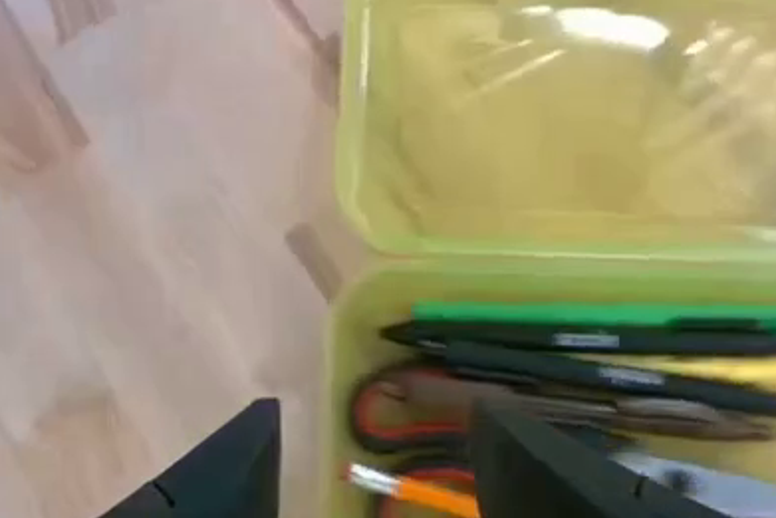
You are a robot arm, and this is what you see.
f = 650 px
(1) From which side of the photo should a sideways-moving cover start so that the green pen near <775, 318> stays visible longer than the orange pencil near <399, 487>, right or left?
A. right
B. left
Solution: B
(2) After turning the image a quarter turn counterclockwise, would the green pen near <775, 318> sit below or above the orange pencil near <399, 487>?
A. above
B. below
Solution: A
